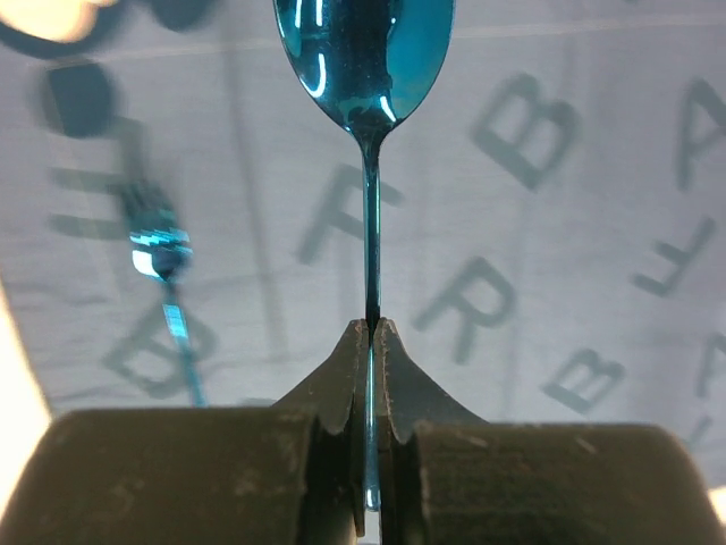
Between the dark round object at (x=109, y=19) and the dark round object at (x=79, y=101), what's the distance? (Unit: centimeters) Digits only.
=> 3.6
